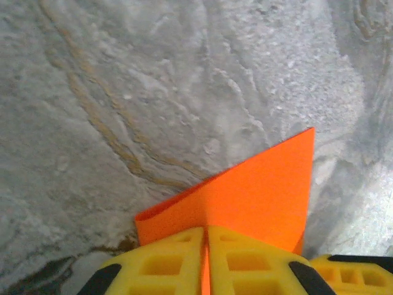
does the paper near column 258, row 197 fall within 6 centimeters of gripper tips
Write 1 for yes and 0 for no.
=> 1
